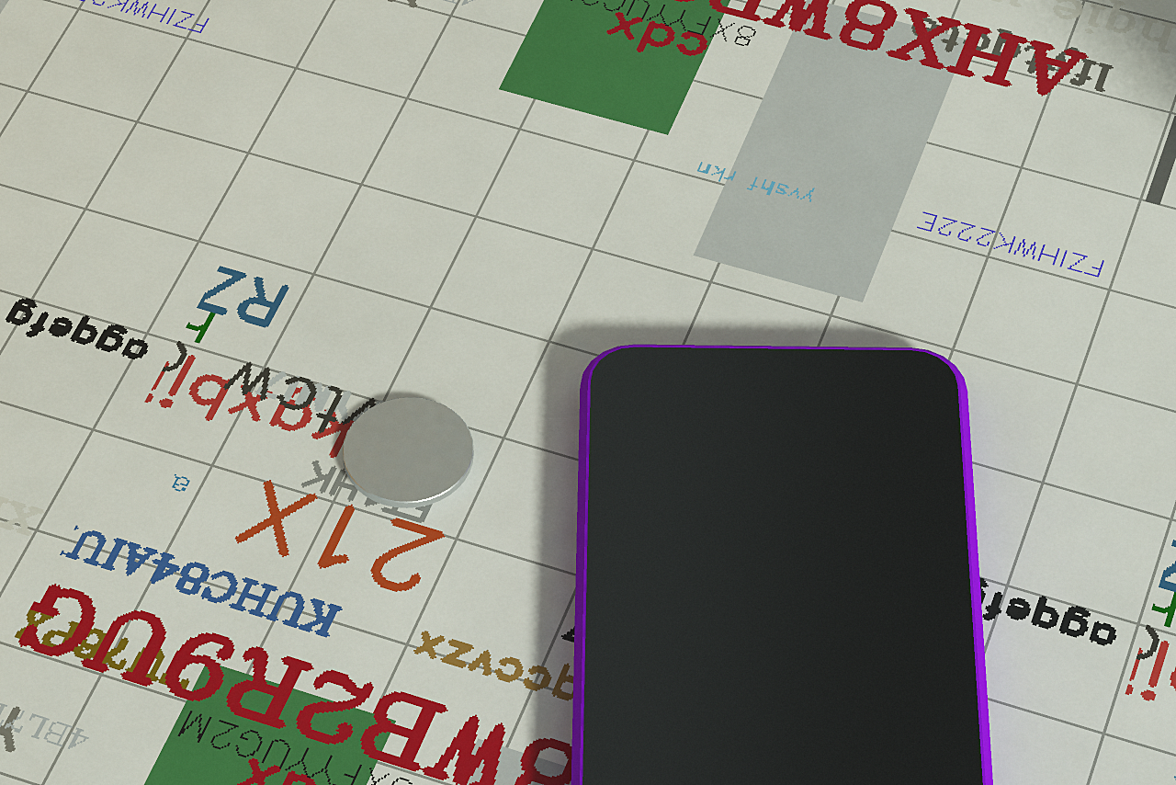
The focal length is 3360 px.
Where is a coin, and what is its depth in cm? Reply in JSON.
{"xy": [408, 452], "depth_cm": 63.0}
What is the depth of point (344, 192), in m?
0.67
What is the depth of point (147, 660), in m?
0.60
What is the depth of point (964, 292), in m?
0.66
